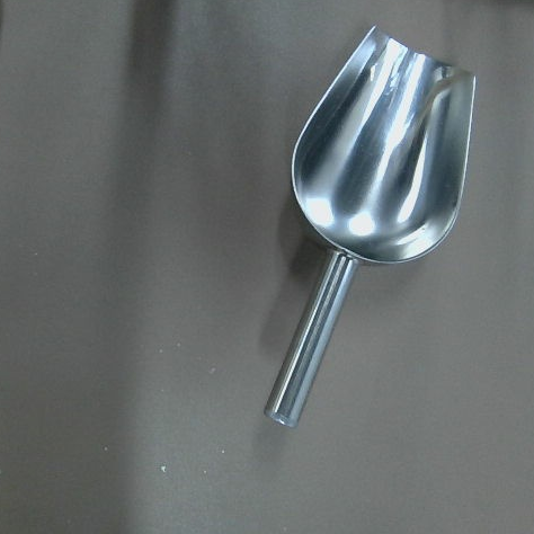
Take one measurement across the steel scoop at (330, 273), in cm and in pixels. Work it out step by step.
Physical size ≈ 23.2 cm
Opposite edges: (264, 411), (434, 59)
Apparent size = √((434 - 264)² + (411 - 59)²) = 391 px
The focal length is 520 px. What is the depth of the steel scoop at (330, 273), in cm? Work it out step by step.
Depth = focal length · physical size / apparent size = 520 · 23.2 / 391 = 30.9 cm
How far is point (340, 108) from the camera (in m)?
0.297
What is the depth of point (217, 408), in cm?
31.6
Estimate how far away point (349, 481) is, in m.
0.319
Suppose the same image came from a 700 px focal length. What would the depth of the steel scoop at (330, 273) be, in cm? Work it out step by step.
Depth = focal length · physical size / apparent size = 700 · 23.2 / 391 = 41.5 cm
